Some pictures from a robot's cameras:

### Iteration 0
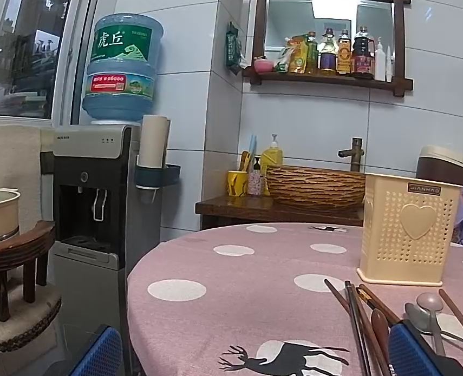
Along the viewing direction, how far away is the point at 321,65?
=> 137.3 centimeters.
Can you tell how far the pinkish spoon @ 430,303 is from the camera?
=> 33.1 centimeters.

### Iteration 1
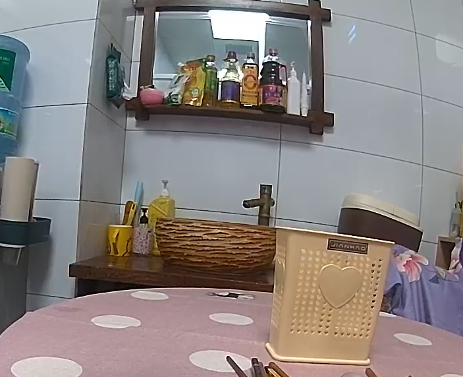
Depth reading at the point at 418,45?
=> 159.2 centimeters.
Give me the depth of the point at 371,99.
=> 157.4 centimeters.
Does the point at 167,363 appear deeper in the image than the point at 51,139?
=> No.
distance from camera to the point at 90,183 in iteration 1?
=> 122.1 centimeters.
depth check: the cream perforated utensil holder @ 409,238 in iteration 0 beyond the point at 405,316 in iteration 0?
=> Yes.

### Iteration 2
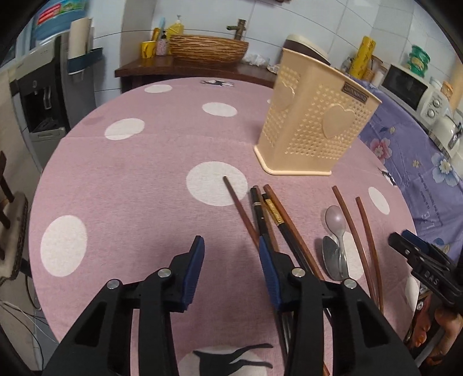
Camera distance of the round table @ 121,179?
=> 17.8 centimeters.

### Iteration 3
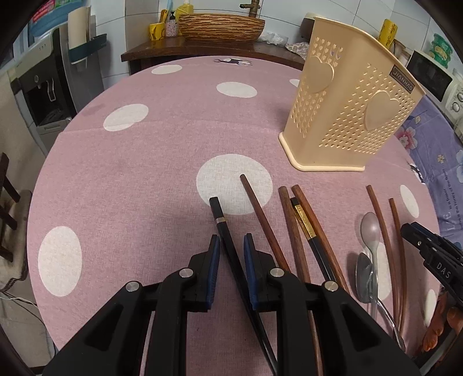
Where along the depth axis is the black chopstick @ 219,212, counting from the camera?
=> 14.3 centimeters.

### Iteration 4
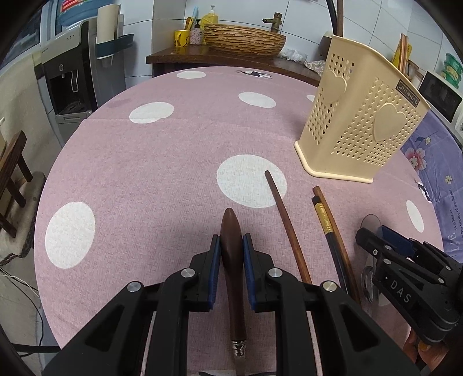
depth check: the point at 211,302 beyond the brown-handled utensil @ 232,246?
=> No.
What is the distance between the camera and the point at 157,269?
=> 11.2 centimeters.

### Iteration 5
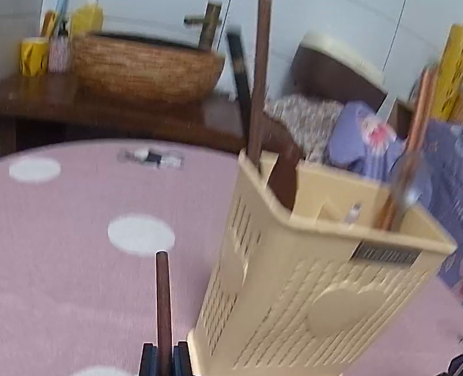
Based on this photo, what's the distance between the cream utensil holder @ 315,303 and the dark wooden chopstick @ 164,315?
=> 9.4 centimeters.
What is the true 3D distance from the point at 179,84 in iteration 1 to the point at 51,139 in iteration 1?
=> 54.0 centimeters.
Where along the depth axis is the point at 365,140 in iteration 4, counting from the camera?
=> 14.7 centimeters.
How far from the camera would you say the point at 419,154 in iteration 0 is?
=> 124.6 centimeters.
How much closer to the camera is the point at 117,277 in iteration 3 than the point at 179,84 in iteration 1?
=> 138.9 centimeters.
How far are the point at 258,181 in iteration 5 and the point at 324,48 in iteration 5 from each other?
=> 92.1 centimeters.
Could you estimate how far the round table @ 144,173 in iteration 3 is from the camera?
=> 15.6 centimeters.
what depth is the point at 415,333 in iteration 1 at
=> 65.8 centimeters.
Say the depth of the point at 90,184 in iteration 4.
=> 14.2 centimeters.
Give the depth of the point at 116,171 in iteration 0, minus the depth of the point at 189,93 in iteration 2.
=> 63.2 centimeters.
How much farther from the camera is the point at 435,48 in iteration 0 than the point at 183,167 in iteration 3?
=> 111.1 centimeters.
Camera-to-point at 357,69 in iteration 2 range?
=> 72.1 centimeters.
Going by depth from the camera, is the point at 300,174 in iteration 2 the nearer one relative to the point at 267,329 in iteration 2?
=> No.
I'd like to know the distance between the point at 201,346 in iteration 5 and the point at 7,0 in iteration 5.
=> 96.6 centimeters.
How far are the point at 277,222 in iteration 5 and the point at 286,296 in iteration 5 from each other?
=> 4.7 centimeters.
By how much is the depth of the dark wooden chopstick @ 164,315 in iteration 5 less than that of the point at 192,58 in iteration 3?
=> 24.2 centimeters.
